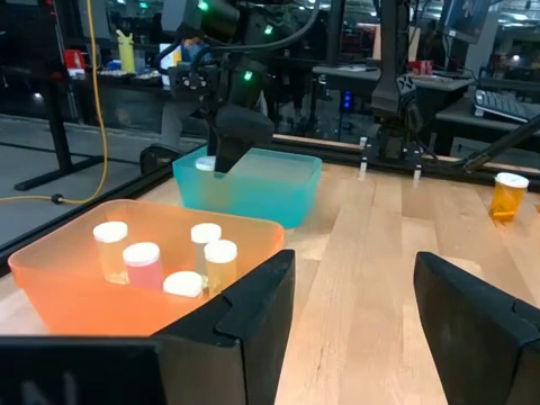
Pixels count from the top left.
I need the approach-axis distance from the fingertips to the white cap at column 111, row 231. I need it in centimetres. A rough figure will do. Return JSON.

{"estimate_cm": 20}

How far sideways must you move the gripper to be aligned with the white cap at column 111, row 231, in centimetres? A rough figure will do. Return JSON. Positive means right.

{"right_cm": -20}

